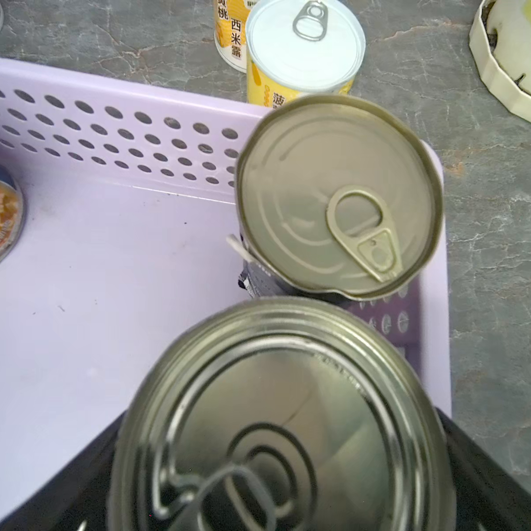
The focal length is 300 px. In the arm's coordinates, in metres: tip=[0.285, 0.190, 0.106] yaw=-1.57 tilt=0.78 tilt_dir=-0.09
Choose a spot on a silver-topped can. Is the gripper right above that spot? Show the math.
Silver-topped can: pixel (341, 196)
Going straight down, the gripper lands at: (266, 395)
Error right in the image ≈ 0.019 m
Error up in the image ≈ 0.069 m
Image right, in the arm's axes = (cos(yaw), sin(yaw)) = (cos(-1.57), sin(-1.57)) = (0.001, -1.000)
Image up, in the arm's axes = (-sin(yaw), cos(yaw)) = (1.000, 0.001)
Move = error right × image right + error up × image up = 0.019 × (0.001, -1.000) + 0.069 × (1.000, 0.001) = (0.069, -0.019) m
New position = tip + move = (0.285, 0.190) + (0.069, -0.019) = (0.354, 0.171) m
Length of the move = √(0.069² + (-0.019)²) = 0.072 m
Lined up (within 0.02 m)? 0.072 ≥ 0.02, so no
